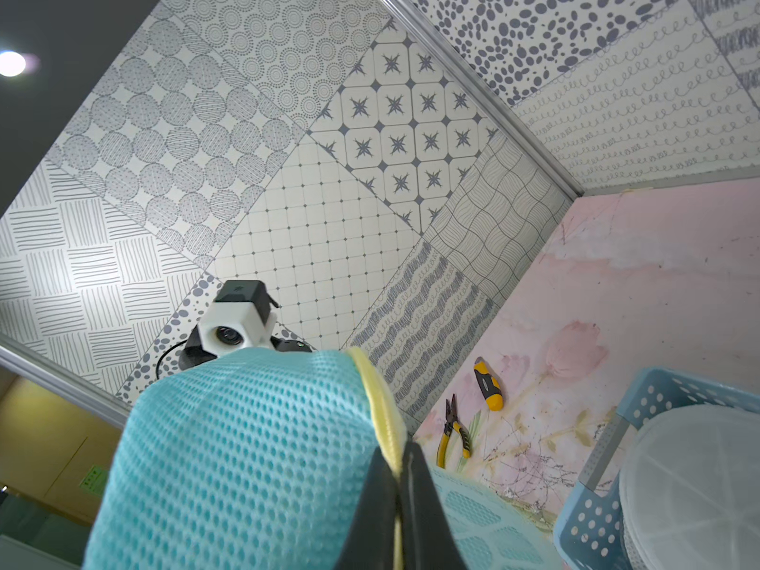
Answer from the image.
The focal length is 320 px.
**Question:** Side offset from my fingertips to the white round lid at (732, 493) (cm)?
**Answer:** right 29.6

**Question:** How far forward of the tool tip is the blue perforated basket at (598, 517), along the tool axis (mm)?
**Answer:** 138

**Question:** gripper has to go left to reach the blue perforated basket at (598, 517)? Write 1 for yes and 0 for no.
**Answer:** 0

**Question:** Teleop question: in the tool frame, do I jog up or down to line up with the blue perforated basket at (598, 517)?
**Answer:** down

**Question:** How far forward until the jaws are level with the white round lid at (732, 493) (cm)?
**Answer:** 11.2

